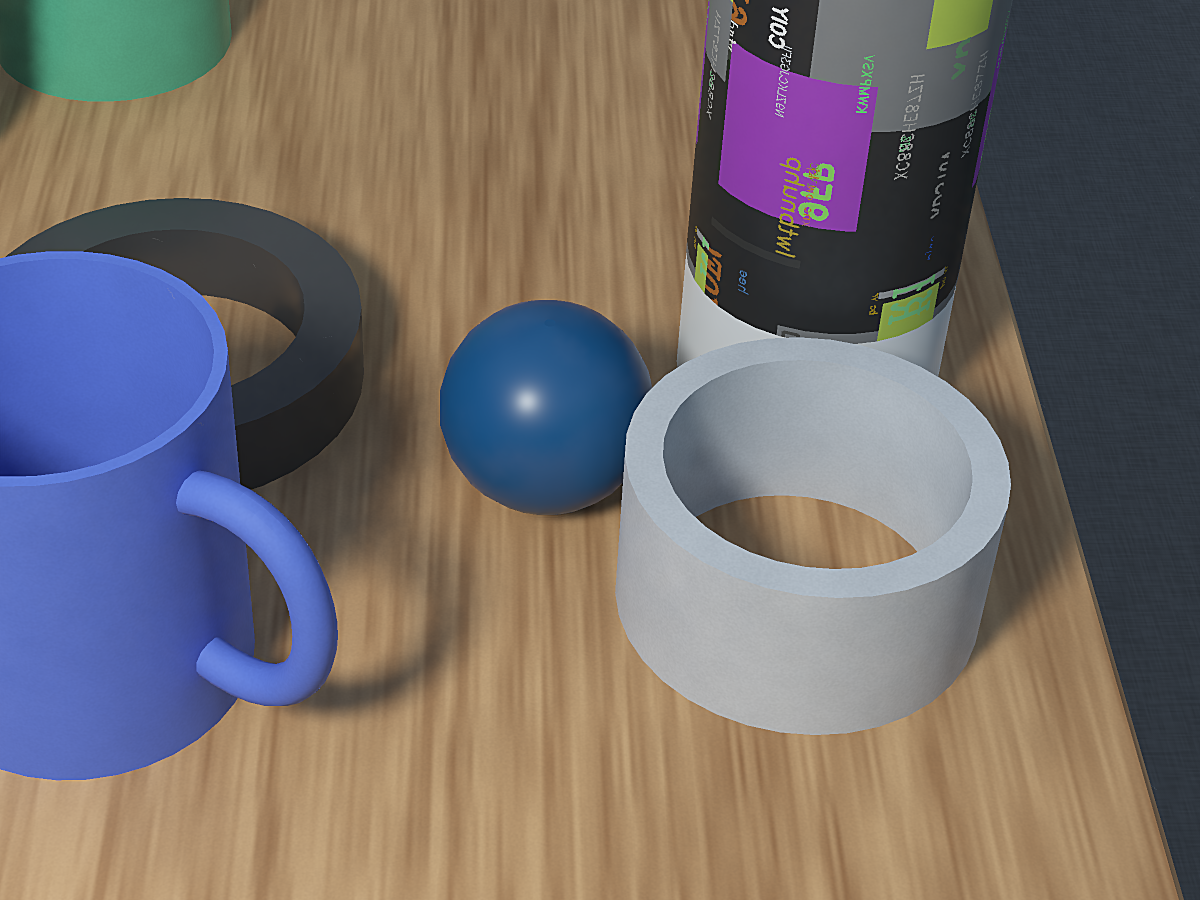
What's the straight distance from the ball at (542, 406) over to the surface at (824, 874)? Answer: The 3D distance between the ball at (542, 406) and the surface at (824, 874) comes to 13.5 cm.
Can you tell if the ball at (542, 406) is more than 100 cm away from the camera? Write 1 for yes and 0 for no. Answer: 0
the depth at the mug at (131, 529)? Answer: The z-distance from the camera to the mug at (131, 529) is 45.4 cm.
